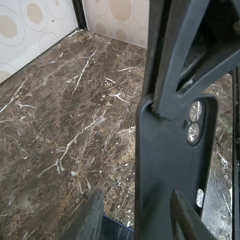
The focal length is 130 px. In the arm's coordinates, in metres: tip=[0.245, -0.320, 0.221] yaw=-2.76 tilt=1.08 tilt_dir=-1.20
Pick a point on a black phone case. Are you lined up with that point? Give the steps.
Black phone case: pixel (166, 162)
Going straight down, the gripper lands at: (135, 197)
Offset right in the picture ≈ 0.024 m
Offset up in the picture ≈ 0.022 m
Picture right, in the arm's axes = (cos(yaw), sin(yaw)) = (cos(-2.76), sin(-2.76)) = (-0.928, -0.372)
Picture up, in the arm's axes = (-sin(yaw), cos(yaw)) = (0.372, -0.928)
Move = offset right * picture right + offset up * picture up = 0.024 * (-0.928, -0.372) + 0.022 * (0.372, -0.928) = (-0.014, -0.029) m
Target = tip + move = (0.245, -0.320) + (-0.014, -0.029) = (0.231, -0.349) m
Distance to move = sqrt((-0.014)^2 + (-0.029)^2) = 0.032 m
Lined up (within 0.02 m)? 0.032 >= 0.02, so no
